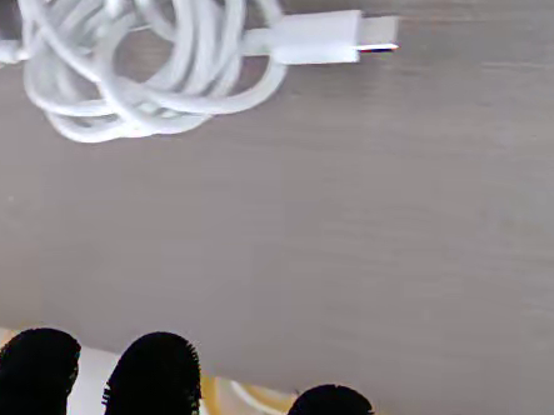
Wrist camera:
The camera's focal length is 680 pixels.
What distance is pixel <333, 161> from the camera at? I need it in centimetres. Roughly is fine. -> 24 centimetres
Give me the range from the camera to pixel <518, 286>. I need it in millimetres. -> 301 millimetres
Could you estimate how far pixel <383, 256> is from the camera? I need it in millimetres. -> 300 millimetres
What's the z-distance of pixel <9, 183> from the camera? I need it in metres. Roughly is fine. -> 0.30 metres
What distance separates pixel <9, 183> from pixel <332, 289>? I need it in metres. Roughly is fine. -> 0.16 metres
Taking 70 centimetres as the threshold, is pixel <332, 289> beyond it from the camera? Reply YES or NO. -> NO
